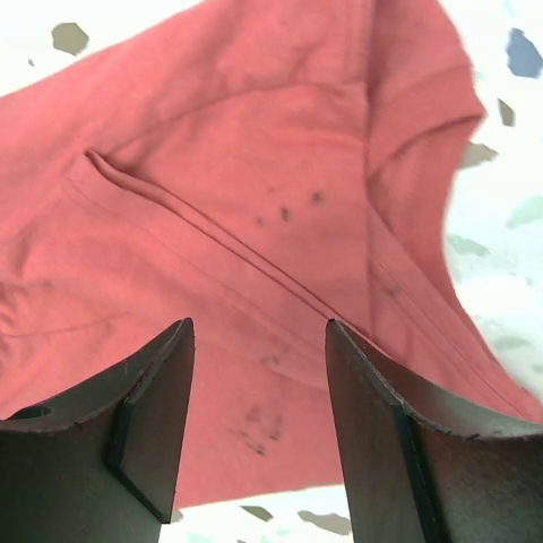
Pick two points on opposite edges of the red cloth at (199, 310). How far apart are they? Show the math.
Real span ≈ 23.6 cm
Endpoints: (135, 37), (243, 494)
Span in the image = √((243 - 135)² + (494 - 37)²) = 470 px
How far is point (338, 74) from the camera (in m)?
0.181
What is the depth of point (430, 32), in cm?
18.7
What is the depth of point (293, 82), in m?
0.189
